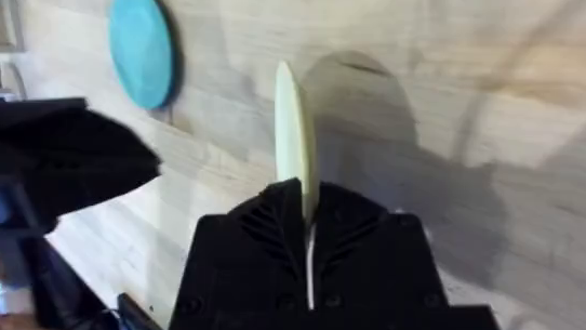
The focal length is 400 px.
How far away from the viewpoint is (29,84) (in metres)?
0.663

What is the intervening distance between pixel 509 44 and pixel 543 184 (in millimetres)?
67

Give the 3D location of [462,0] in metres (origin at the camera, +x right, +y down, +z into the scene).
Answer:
(0.081, -0.078, 0.185)

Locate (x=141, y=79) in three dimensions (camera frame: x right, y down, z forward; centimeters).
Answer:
(-15.2, -8.6, 40.0)

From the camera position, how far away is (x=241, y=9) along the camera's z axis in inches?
11.28

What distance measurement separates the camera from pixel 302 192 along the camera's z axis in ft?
0.571

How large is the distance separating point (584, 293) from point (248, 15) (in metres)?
0.260

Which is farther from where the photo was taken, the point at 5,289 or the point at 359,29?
the point at 5,289

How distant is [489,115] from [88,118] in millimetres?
226

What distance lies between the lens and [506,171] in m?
0.192

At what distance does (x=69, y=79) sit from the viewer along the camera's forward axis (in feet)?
1.777

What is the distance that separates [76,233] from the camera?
0.676m

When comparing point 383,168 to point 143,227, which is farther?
point 143,227

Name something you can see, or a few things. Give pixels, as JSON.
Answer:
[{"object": "plate", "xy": [295, 145]}]

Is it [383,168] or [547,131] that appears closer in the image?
[547,131]

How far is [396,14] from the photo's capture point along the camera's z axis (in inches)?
8.23

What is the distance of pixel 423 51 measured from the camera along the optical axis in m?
0.204

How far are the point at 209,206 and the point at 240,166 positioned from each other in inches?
2.80
